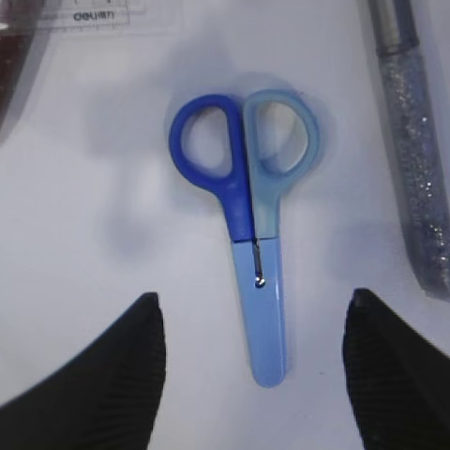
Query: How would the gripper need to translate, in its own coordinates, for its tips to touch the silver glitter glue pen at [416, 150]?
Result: Looks like 5.8 cm to the right, 2.5 cm up and 5.3 cm forward.
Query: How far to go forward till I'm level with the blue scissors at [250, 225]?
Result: Roughly 5.4 cm.
